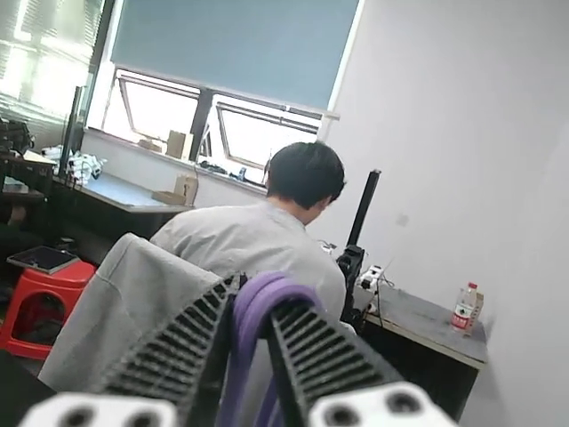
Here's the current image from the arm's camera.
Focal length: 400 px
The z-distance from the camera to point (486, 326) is 195 centimeters.
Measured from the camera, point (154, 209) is 233 centimeters away.
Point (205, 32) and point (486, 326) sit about 240 centimeters from each other.
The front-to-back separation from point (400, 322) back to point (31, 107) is 105 centimeters.
